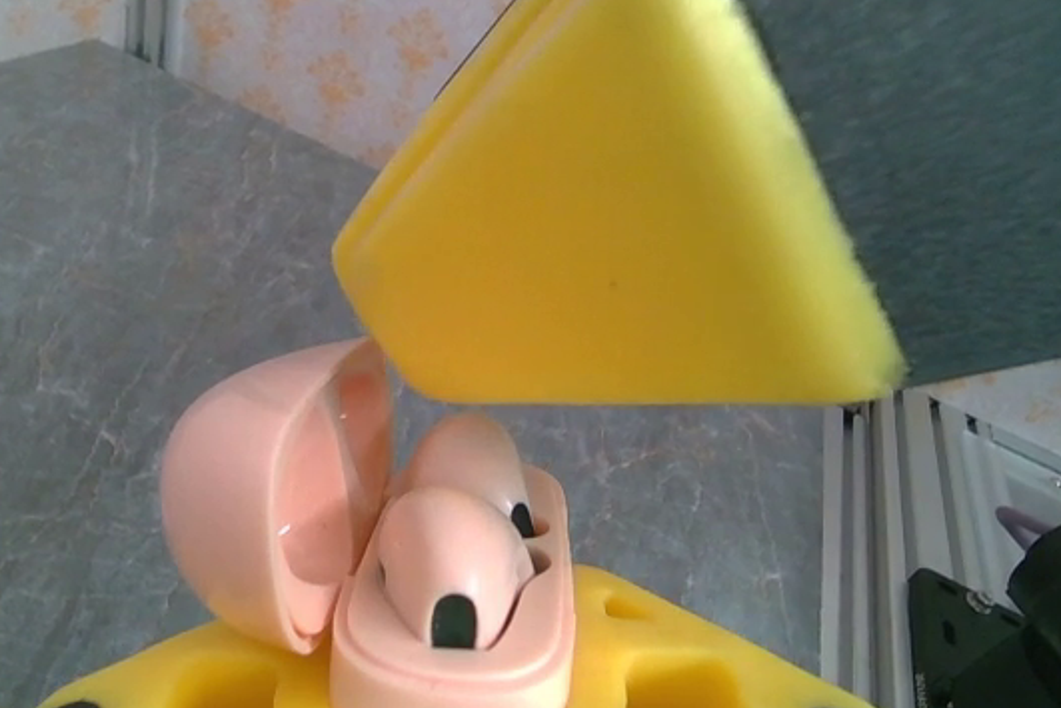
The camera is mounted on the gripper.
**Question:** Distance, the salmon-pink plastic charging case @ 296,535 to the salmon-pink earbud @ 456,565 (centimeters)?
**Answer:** 1.5cm

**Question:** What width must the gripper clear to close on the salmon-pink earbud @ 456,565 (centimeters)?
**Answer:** 1.2cm

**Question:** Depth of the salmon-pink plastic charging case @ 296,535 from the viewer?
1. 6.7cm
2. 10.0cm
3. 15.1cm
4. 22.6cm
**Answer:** 1

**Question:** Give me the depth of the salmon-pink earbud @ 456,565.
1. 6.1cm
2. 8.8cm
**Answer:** 1

